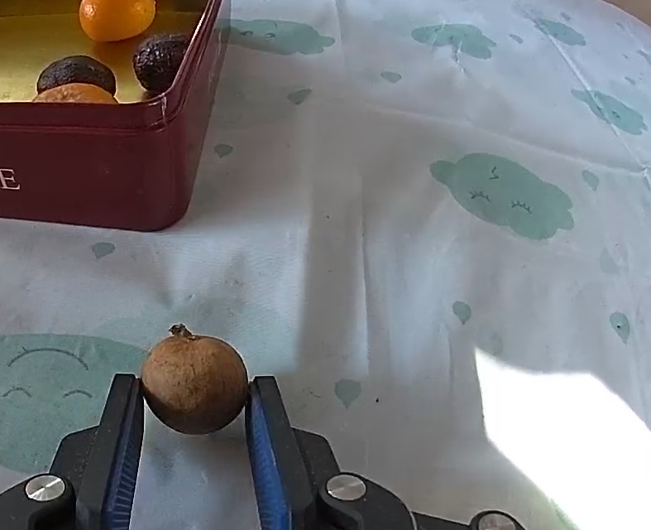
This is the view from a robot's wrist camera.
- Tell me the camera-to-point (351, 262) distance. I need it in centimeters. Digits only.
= 17.1
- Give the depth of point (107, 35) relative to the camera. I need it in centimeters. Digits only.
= 23.1
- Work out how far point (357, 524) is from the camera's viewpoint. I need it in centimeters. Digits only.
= 7.1
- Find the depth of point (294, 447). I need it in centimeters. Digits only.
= 8.9
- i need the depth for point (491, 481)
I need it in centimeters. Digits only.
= 13.3
